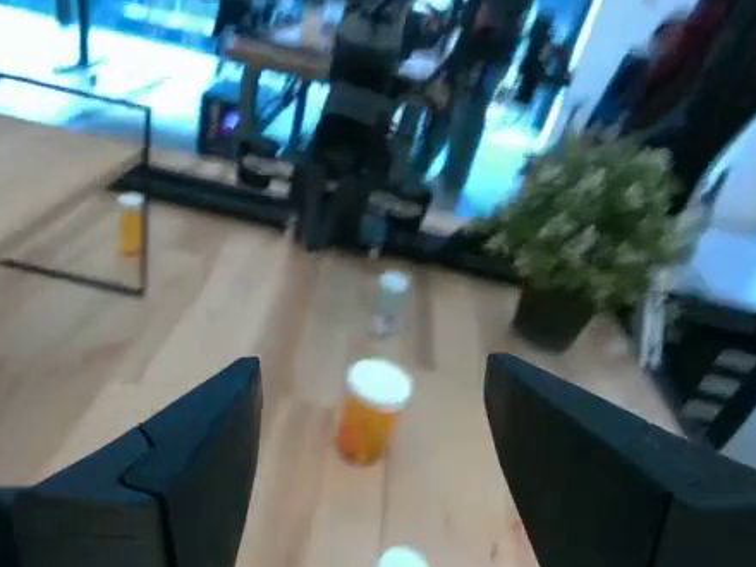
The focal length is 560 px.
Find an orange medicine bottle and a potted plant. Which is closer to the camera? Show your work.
Orange medicine bottle: pixel (378, 382), depth ≈ 38.8 cm
Potted plant: pixel (588, 234), depth ≈ 47.6 cm
Depths: 38.8 < 47.6
Closer to the camera: orange medicine bottle
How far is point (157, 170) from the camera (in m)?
0.763
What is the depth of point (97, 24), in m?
3.866
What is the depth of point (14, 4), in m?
4.039
